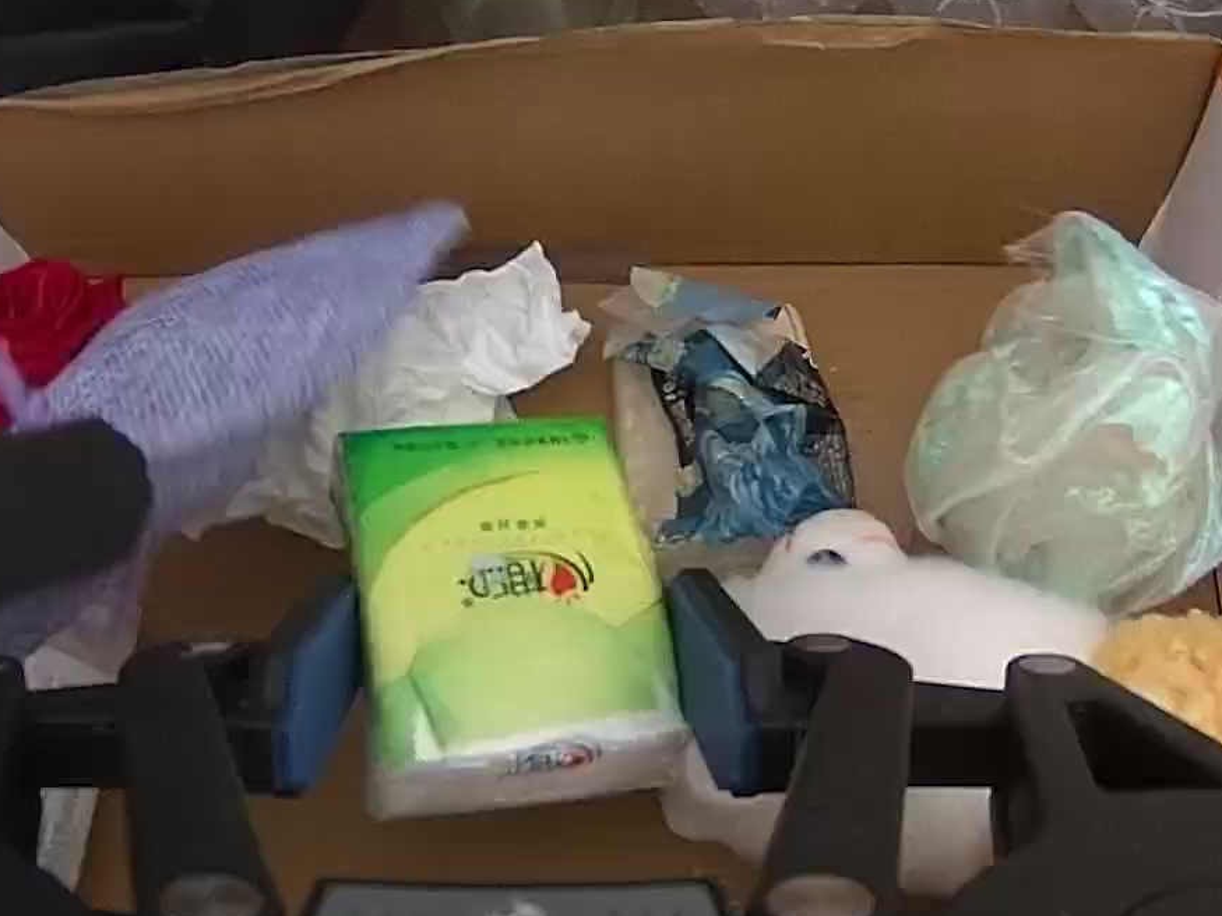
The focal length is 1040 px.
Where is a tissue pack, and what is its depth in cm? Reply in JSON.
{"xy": [513, 610], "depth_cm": 12.6}
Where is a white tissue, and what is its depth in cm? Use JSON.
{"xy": [474, 338], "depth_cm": 21.3}
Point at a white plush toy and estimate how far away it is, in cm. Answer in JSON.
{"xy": [838, 571], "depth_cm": 15.3}
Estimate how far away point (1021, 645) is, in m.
0.134
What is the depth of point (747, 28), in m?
0.196
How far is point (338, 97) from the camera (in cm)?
22.3
